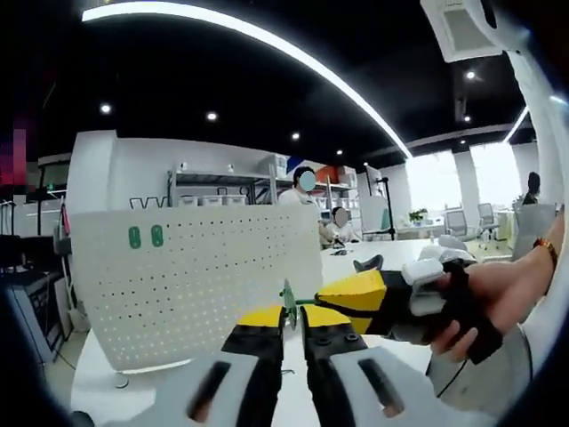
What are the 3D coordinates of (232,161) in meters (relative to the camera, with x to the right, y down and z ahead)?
(-1.003, -1.000, 3.123)

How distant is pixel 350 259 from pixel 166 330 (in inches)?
49.08

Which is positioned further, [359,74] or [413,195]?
[413,195]

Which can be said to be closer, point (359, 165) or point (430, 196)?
point (430, 196)

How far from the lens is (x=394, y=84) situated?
2140 mm

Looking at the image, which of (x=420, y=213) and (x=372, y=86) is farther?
(x=420, y=213)

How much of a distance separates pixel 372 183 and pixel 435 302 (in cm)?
209.4

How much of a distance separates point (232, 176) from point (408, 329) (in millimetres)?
2724

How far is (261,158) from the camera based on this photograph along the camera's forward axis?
356.2 cm

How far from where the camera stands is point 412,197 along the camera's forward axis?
15.408 feet

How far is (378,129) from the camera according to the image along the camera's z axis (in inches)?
146.65

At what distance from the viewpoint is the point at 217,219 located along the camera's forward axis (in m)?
0.413

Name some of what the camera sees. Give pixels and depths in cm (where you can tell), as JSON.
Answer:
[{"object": "white pegboard", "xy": [195, 275], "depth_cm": 36.2}, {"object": "small green plate", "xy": [289, 298]}]

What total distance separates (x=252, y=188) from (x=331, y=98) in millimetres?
2118

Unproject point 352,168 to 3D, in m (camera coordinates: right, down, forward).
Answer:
(1.887, -1.470, 5.250)

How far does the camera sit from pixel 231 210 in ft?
1.442

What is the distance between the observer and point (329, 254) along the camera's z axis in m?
1.583

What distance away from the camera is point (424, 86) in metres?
2.016
